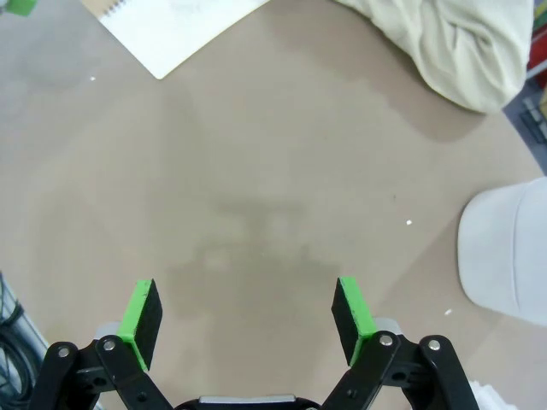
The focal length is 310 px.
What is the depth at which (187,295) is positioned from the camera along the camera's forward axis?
27.2 cm

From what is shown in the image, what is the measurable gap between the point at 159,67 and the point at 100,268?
8.38 inches

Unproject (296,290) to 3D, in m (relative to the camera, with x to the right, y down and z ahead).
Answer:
(0.020, 0.072, 0.277)

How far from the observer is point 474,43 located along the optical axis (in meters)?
0.214

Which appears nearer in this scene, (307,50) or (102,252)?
(102,252)

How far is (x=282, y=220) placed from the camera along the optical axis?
11.02 inches

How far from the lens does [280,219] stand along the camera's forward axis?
0.918 ft

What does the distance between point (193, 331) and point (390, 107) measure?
296 millimetres

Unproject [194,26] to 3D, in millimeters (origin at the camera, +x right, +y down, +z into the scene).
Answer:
(-87, -202, 287)

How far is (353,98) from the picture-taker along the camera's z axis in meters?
0.290

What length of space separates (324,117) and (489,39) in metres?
0.184

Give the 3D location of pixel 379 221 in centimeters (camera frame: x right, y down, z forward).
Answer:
(10.0, 0.9, 28.4)

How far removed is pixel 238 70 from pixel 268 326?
0.820 ft

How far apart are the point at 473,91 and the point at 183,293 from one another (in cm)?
33.8

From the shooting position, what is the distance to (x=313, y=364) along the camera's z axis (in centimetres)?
27.3

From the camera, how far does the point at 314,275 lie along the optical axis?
278 mm

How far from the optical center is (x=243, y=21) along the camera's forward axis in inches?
11.44

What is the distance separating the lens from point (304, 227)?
0.920 feet

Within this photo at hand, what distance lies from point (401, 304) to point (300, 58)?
26.8 centimetres

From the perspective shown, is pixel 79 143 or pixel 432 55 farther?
pixel 79 143
